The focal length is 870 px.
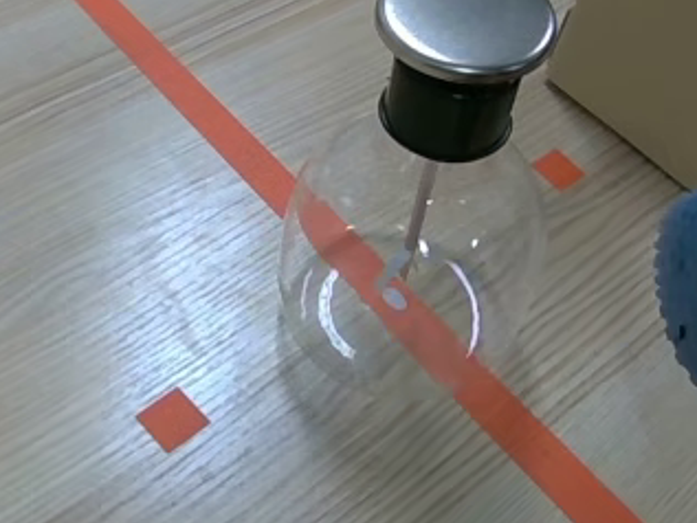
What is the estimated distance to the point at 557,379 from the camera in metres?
0.356

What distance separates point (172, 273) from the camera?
0.359 metres

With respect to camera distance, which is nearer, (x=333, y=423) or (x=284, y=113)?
(x=333, y=423)

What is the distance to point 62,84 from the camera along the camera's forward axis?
41.1cm

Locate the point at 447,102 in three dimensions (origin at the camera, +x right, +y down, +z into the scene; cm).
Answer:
(2.7, -4.4, 24.1)

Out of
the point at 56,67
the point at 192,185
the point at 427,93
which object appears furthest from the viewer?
the point at 56,67

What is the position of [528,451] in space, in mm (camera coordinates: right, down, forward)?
(66, 70, 336)

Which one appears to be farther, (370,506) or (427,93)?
(370,506)

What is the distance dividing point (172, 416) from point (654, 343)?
0.197m

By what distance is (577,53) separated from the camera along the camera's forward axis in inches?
17.06

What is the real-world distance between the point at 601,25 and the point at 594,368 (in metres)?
0.165

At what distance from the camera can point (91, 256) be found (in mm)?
358

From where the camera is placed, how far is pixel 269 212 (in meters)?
0.384

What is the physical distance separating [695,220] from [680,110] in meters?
0.322

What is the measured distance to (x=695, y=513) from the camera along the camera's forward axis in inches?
13.06

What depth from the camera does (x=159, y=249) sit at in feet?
1.197

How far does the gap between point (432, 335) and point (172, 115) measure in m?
0.174

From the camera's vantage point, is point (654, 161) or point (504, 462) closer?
point (504, 462)

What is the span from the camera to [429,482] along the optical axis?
32.4 centimetres

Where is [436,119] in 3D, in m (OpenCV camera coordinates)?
(0.024, -0.040, 0.246)

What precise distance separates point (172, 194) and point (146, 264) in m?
0.039

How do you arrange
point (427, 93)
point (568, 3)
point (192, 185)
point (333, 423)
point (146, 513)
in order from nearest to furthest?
point (427, 93)
point (146, 513)
point (333, 423)
point (192, 185)
point (568, 3)

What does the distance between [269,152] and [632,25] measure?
175 mm
